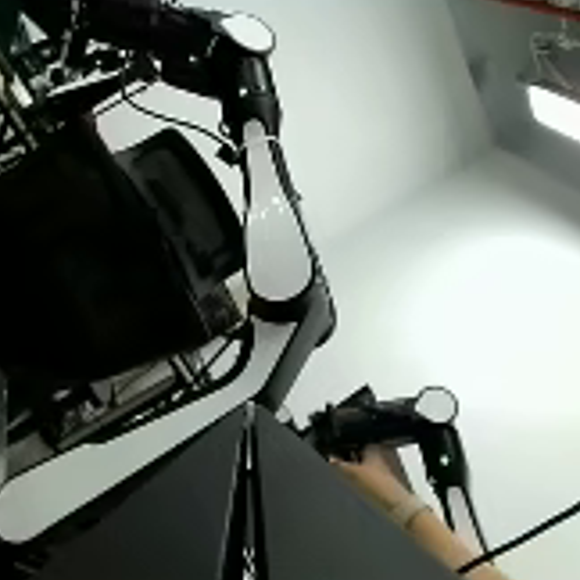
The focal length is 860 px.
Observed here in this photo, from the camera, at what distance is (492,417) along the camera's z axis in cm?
390.6

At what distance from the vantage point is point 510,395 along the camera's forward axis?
12.980 ft

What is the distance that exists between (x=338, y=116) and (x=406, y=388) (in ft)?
5.667

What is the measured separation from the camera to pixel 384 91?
5.110 m

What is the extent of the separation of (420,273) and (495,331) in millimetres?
704

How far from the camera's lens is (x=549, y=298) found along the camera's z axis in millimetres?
4323

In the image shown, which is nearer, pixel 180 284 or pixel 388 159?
pixel 180 284

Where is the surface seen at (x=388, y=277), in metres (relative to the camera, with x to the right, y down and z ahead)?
(0.564, -0.072, 4.981)

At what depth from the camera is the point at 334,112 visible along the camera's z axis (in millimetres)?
5047

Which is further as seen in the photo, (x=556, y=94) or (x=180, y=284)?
(x=556, y=94)

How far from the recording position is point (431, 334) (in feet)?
14.682

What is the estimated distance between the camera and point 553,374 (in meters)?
3.949

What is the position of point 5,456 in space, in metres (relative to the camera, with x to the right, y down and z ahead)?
(-0.358, 0.210, 1.062)

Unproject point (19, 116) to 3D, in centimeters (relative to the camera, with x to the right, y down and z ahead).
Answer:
(-78.5, -50.6, 247.2)

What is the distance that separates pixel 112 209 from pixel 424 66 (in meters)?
3.860

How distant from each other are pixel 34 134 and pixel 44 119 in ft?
0.177

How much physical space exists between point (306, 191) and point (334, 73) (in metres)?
0.714

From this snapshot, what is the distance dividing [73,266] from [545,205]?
375.0cm

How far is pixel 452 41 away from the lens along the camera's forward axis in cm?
513.4

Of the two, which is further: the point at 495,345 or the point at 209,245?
the point at 495,345

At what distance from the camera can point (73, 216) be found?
1636 millimetres
